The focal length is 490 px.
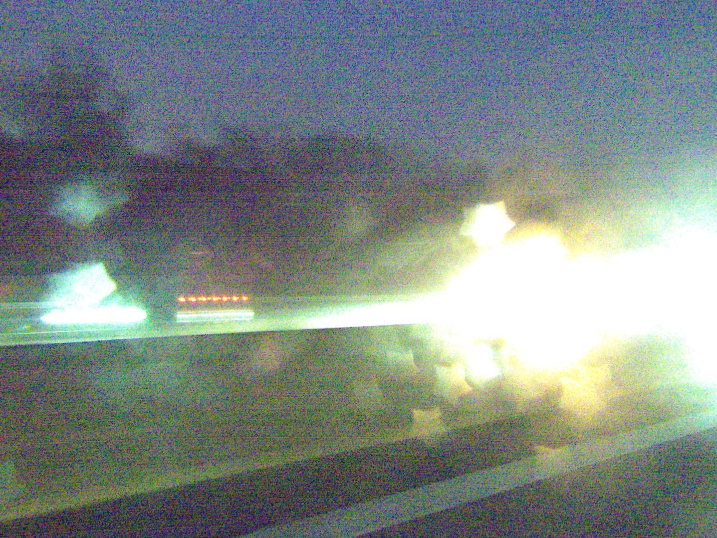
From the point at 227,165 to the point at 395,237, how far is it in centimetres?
1680

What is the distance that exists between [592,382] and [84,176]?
96.6 ft

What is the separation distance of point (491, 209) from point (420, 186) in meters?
8.95

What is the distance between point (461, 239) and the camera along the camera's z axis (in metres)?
51.0

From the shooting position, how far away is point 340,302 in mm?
31597

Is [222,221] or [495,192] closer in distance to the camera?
[222,221]

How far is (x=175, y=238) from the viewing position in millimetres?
30510

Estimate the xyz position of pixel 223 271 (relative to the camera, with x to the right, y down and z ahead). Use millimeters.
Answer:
(-8649, 134, 30798)

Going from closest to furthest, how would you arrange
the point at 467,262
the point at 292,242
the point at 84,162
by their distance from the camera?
1. the point at 84,162
2. the point at 292,242
3. the point at 467,262

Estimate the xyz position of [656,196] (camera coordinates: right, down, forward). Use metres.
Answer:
(22.17, -5.21, 38.76)

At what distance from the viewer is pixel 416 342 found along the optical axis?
4.77 m

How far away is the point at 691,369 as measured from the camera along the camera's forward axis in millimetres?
7334

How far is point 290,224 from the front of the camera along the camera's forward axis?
134ft

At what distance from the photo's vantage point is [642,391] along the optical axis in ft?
21.2

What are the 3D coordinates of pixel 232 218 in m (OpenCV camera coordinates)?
(-9.90, -3.78, 37.73)

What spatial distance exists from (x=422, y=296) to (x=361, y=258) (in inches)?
289

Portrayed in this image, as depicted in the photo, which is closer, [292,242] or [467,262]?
[292,242]

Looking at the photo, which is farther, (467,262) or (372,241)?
(467,262)

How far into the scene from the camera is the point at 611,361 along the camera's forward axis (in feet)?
21.3

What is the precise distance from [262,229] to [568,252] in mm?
37484

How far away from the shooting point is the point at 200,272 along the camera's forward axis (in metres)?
29.8

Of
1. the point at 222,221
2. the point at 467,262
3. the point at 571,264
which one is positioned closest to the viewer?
the point at 222,221

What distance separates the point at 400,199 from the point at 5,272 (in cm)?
3561
